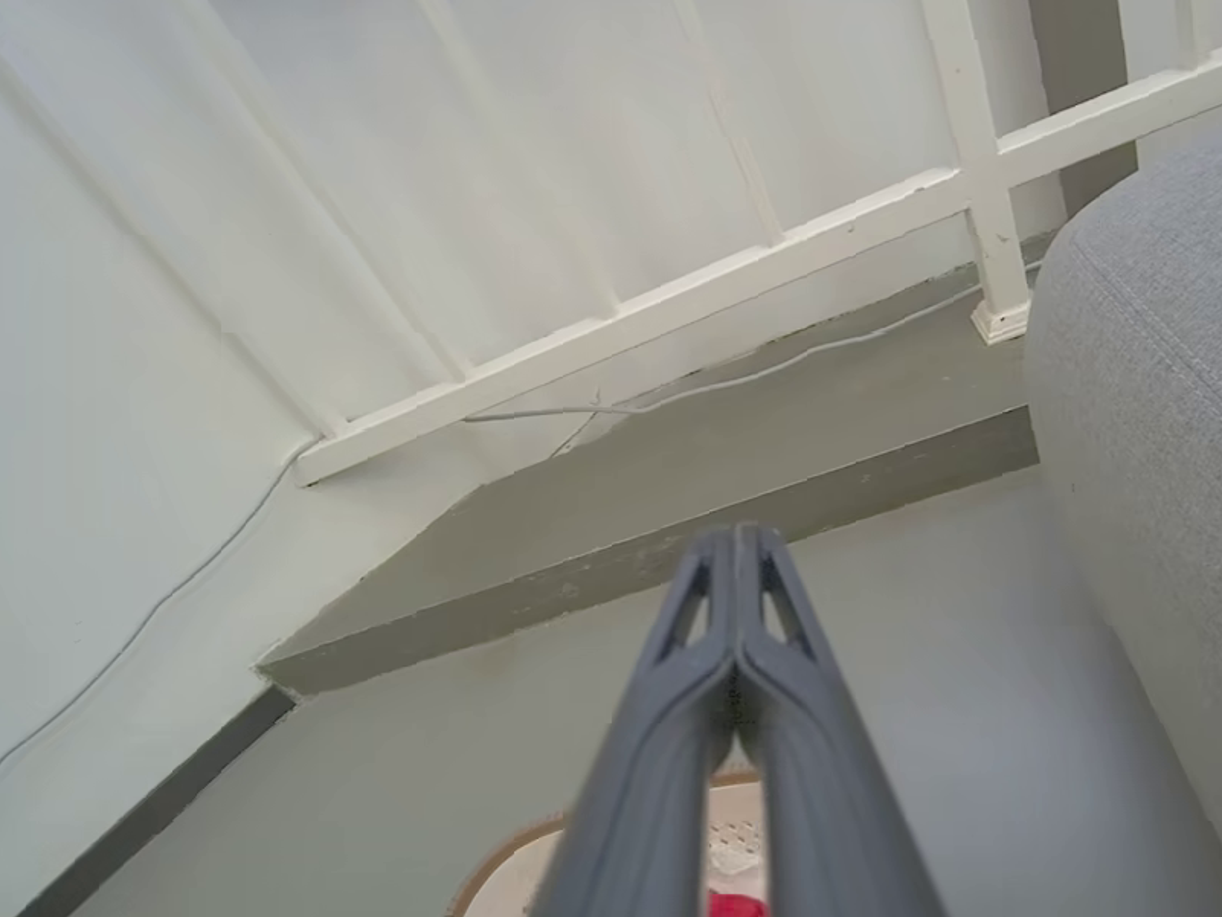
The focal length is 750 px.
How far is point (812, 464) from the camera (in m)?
0.765
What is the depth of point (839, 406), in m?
0.827
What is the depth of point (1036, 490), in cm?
69.9
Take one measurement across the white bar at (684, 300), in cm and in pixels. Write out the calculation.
Physical span ≈ 82.1 cm
Opposite edges: (298, 462), (963, 183)
Span in pixels = √((963 − 298)² + (462 − 183)²) = 721 px
